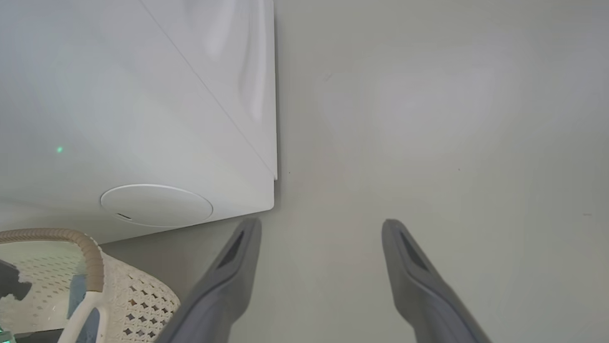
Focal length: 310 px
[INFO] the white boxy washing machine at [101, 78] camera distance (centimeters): 18.7
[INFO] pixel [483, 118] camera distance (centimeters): 36.2
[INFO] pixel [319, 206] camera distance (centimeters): 36.9
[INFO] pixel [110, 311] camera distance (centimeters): 23.5
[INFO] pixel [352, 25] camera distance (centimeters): 53.4
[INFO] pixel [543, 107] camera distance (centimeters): 34.4
